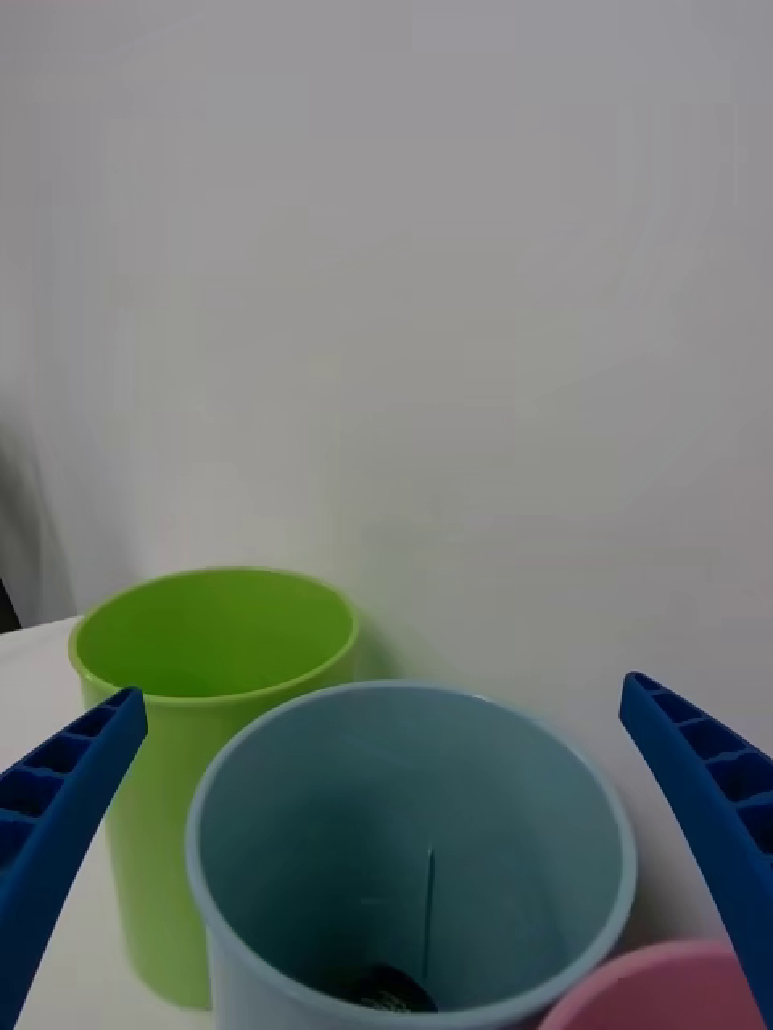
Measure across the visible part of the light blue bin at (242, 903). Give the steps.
Physical span: about 15.6 cm
Opposite edges: (186, 856), (635, 856)
Span in the image = 635 - 186 = 449 px
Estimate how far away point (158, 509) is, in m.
0.743
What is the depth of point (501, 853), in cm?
30.7
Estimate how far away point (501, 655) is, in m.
0.331
